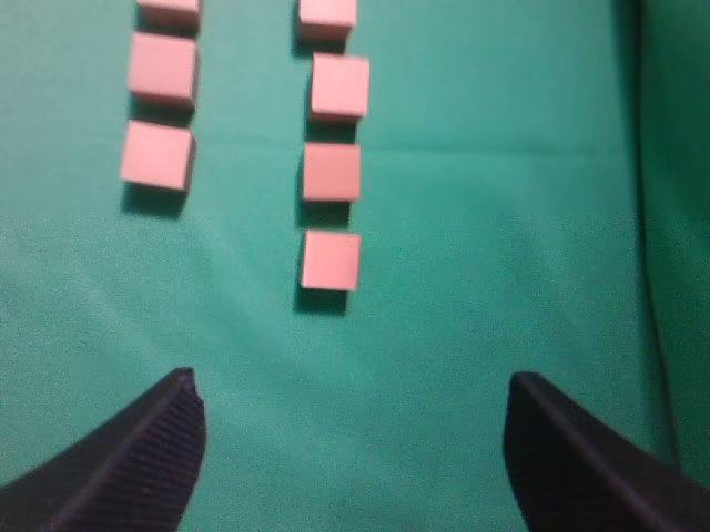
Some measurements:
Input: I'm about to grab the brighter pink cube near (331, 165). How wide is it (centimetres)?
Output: I'd say 2.8 cm.
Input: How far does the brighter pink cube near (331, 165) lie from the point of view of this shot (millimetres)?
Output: Close to 279 mm.
